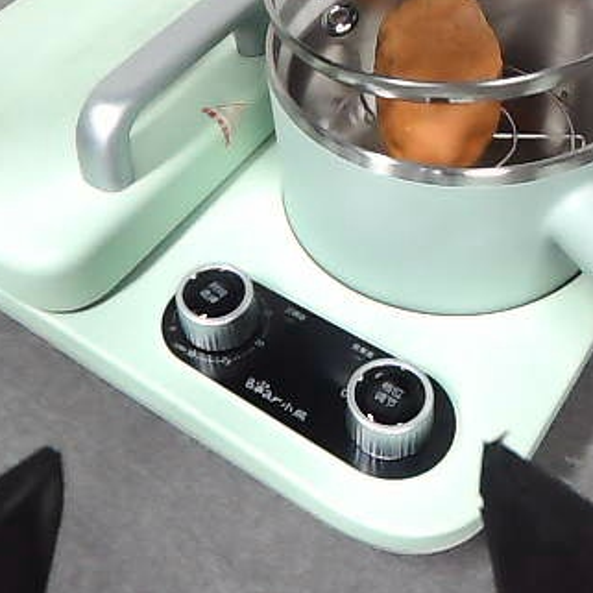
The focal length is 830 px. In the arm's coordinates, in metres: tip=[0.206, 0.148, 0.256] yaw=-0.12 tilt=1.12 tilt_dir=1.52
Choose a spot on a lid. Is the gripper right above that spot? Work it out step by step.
Lid: at (531, 80)
Where the gripper would land: below the image
Gap right in the image: about 0.082 m
Gap up in the image: about 0.187 m
Image right, in the arm's axes = (cos(yaw), sin(yaw)) = (cos(-0.12), sin(-0.12)) = (0.993, -0.120)
Image up, in the arm's axes = (-sin(yaw), cos(yaw)) = (0.120, 0.993)
Move = gap right * image right + gap up * image up = 0.082 * (0.993, -0.120) + 0.187 * (0.120, 0.993) = (0.104, 0.176) m
Target = tip + move = (0.206, 0.148) + (0.104, 0.176) = (0.310, 0.324) m
Distance to move = sqrt(0.104^2 + 0.176^2) = 0.204 m
Lined up (within 0.02 m)? 0.204 >= 0.02, so no
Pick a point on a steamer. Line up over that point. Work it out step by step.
Steamer: at (440, 229)
Where the gripper would land: below the image
Gap right in the image: about 0.050 m
Gap up in the image: about 0.166 m
Image right, in the arm's axes = (cos(yaw), sin(yaw)) = (cos(-0.12), sin(-0.12)) = (0.993, -0.120)
Image up, in the arm's axes = (-sin(yaw), cos(yaw)) = (0.120, 0.993)
Move = gap right * image right + gap up * image up = 0.050 * (0.993, -0.120) + 0.166 * (0.120, 0.993) = (0.070, 0.159) m
Target = tip + move = (0.206, 0.148) + (0.070, 0.159) = (0.276, 0.307) m
Distance to move = sqrt(0.070^2 + 0.159^2) = 0.174 m
Lined up to begin with (within 0.02 m)? 0.174 >= 0.02, so no
